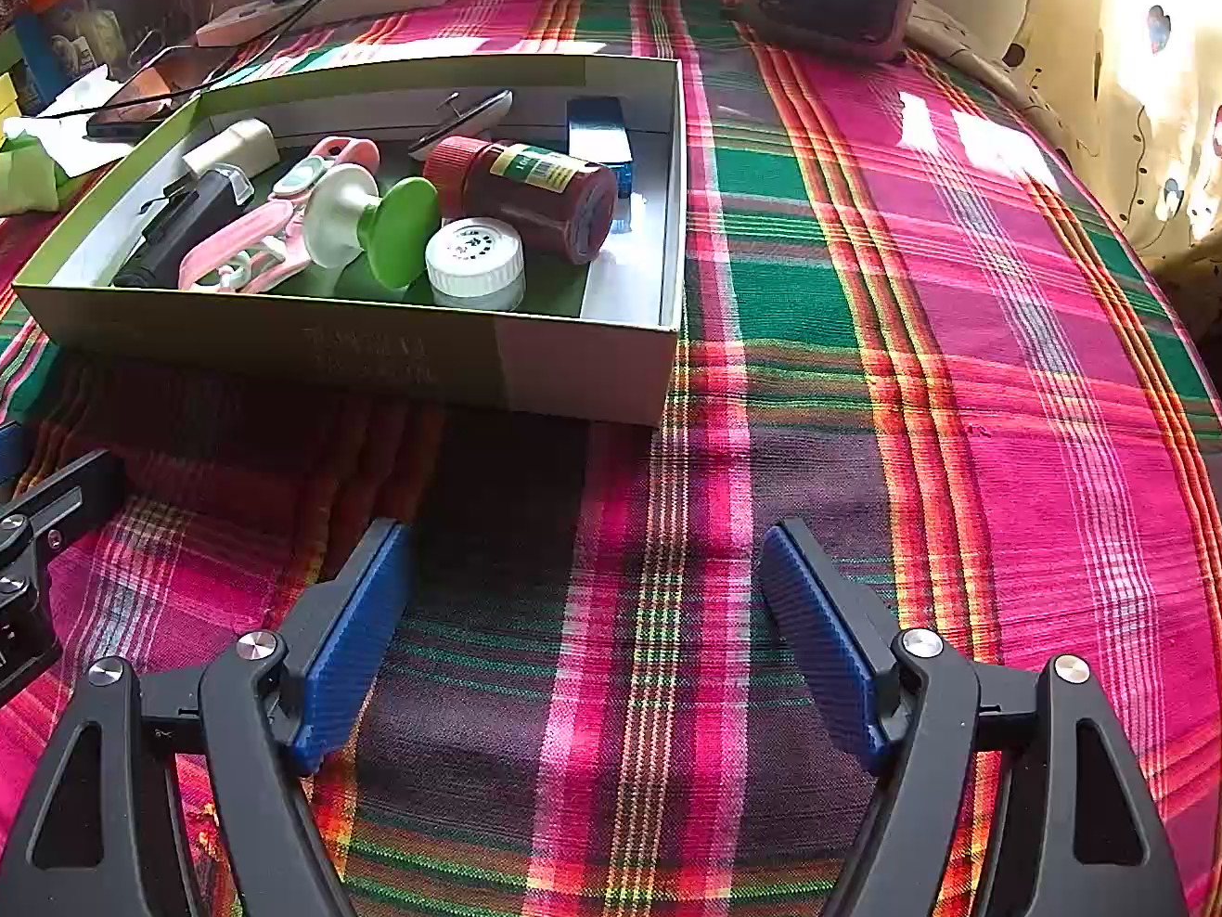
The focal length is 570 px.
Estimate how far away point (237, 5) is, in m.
0.482
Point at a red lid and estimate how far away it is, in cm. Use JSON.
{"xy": [449, 160], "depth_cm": 16.3}
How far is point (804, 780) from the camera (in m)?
0.088
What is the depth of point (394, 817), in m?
0.084
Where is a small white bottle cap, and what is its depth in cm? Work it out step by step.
Pixel: (475, 255)
Edges: (427, 264), (523, 264)
Size in pixels = 523 - 427 = 96 px
Physical size ≈ 2.6 cm
Depth = focal length * physical size / size in pixels = 570 * 2.6 / 96 = 15.4 cm
